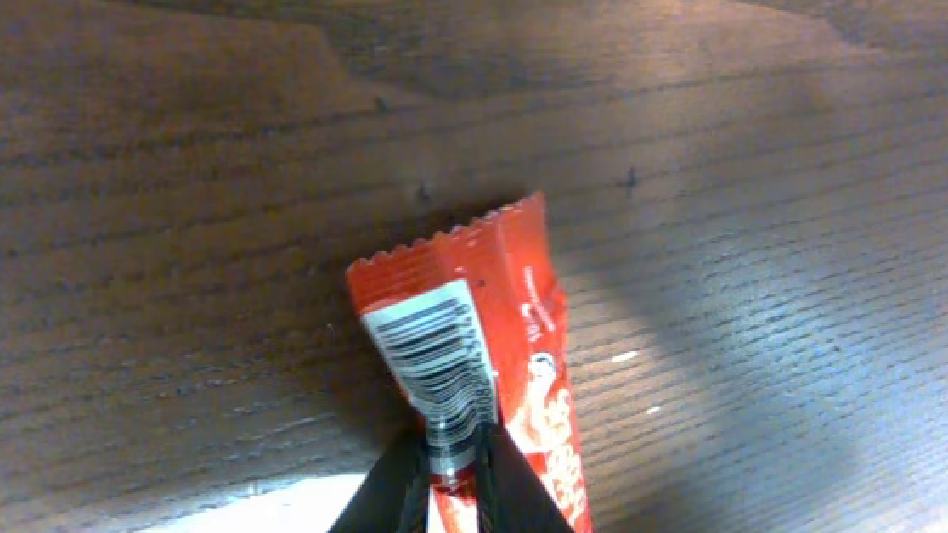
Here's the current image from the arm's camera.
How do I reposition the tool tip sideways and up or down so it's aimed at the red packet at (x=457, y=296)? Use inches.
0.1 inches to the right and 1.3 inches up, then it's aligned.
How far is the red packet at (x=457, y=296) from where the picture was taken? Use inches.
Depth: 3.1 inches.
